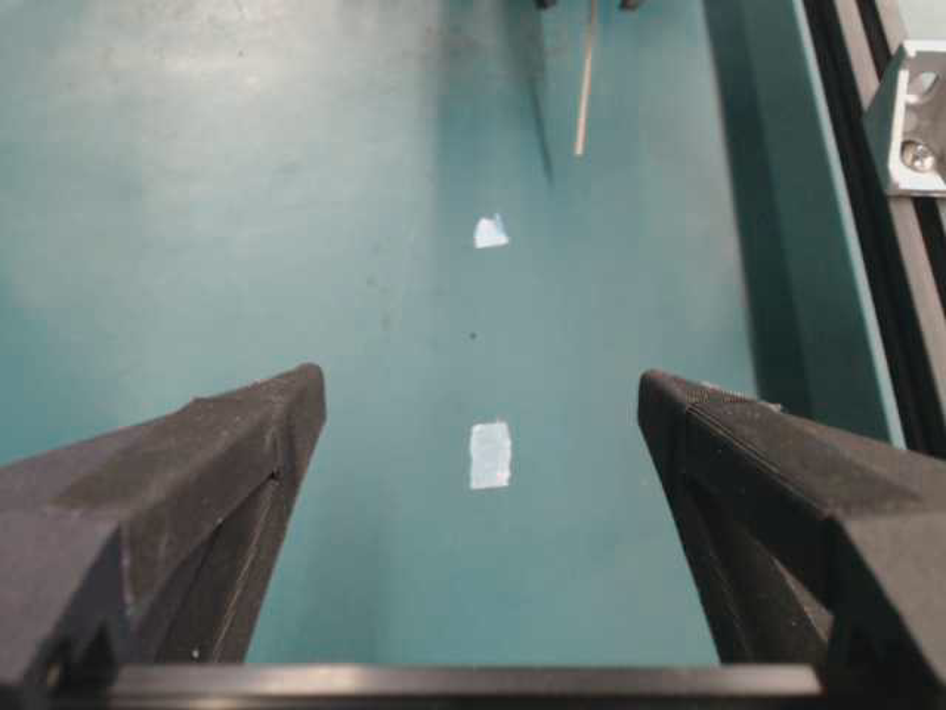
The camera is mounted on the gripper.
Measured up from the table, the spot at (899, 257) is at four centimetres.
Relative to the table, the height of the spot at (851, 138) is three centimetres.
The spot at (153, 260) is zero centimetres above the table.
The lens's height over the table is twenty-two centimetres.
